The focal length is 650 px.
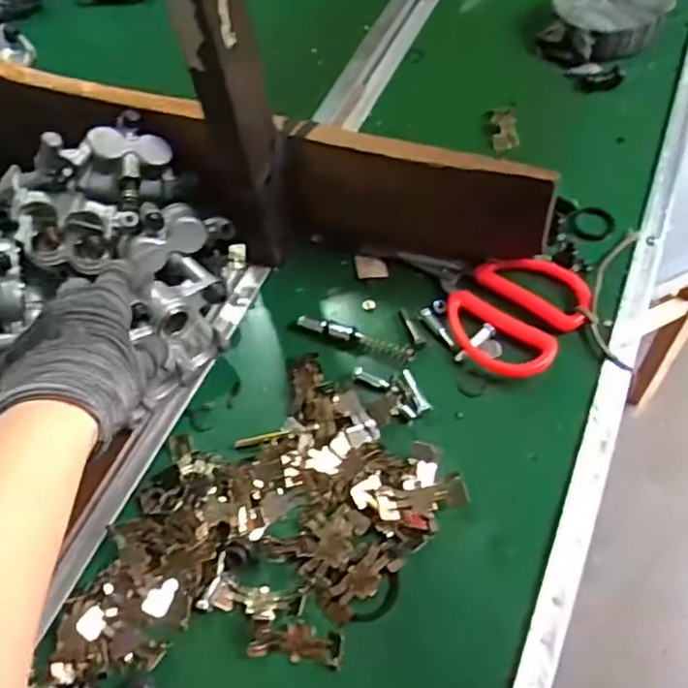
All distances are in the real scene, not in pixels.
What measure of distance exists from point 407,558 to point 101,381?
200 mm

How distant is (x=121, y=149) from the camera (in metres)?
0.474

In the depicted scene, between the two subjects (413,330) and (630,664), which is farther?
(630,664)

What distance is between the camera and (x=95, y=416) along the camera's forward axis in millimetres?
322

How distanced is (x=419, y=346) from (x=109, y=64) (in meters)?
0.590

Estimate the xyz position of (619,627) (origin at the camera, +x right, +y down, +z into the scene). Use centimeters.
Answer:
(44.0, 45.2, 104.3)

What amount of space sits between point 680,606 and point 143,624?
0.959 meters

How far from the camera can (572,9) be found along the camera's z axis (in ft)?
2.016

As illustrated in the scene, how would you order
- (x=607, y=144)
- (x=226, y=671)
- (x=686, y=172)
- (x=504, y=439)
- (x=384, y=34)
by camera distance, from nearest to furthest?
(x=226, y=671), (x=504, y=439), (x=607, y=144), (x=384, y=34), (x=686, y=172)

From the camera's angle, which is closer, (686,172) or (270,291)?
(270,291)

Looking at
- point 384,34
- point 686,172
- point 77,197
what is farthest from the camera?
point 686,172

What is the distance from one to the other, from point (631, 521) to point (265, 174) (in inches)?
37.57

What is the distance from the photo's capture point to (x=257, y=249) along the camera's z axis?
48.2 centimetres

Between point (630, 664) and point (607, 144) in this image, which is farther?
point (630, 664)

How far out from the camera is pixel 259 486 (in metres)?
0.408

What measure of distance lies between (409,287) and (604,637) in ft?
2.730

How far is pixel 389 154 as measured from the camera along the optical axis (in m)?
0.431

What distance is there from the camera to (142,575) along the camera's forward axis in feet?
1.270

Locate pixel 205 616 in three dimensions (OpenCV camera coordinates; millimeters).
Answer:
(-79, 157, 376)

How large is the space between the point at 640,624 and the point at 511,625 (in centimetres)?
83.2

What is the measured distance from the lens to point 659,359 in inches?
41.92

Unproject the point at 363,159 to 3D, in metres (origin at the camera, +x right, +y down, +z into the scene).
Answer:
(0.014, -0.126, 0.448)

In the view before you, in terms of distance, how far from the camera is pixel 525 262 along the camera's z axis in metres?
0.474
